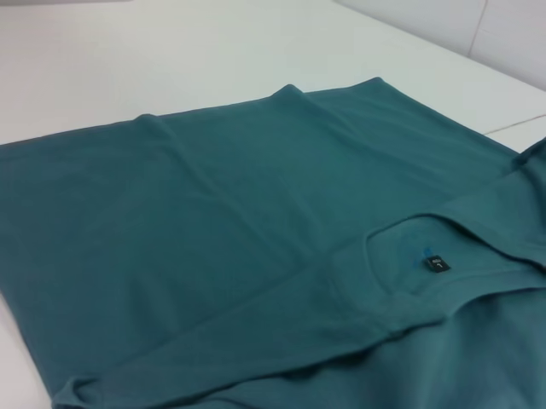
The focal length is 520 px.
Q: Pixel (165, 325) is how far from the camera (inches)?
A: 12 inches
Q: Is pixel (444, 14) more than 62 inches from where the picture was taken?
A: No
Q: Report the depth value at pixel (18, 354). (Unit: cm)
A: 28 centimeters
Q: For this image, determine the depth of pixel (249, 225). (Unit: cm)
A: 40 centimeters
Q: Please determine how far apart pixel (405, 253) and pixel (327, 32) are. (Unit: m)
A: 0.57 meters
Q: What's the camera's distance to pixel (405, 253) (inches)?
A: 16 inches
